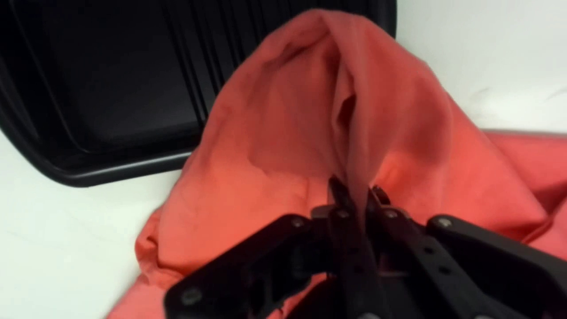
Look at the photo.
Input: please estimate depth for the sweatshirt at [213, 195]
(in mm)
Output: ~222 millimeters
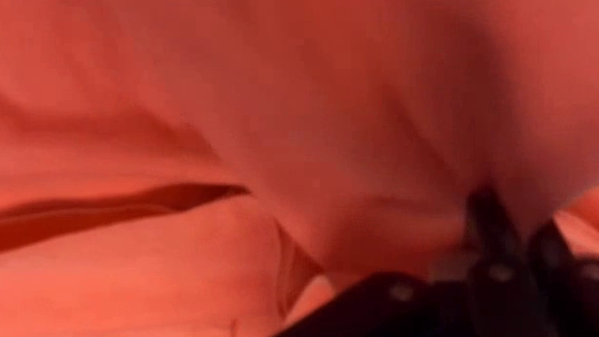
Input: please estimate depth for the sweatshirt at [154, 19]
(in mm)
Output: ~150 millimeters
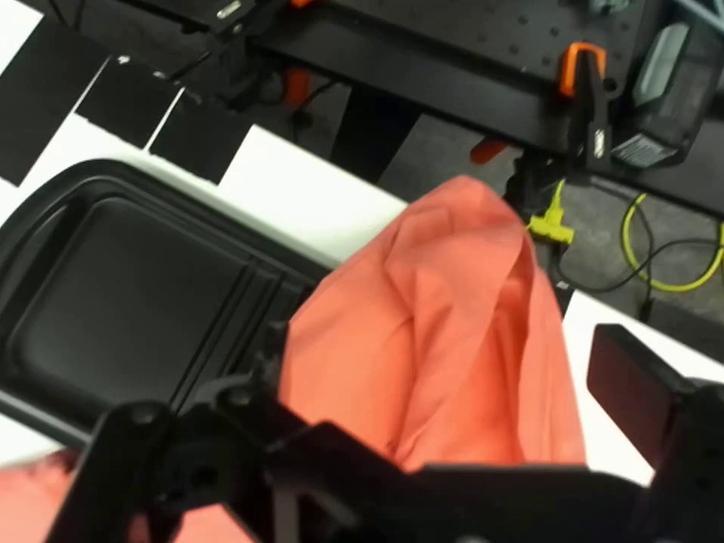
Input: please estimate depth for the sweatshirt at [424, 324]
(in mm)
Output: ~309 millimeters
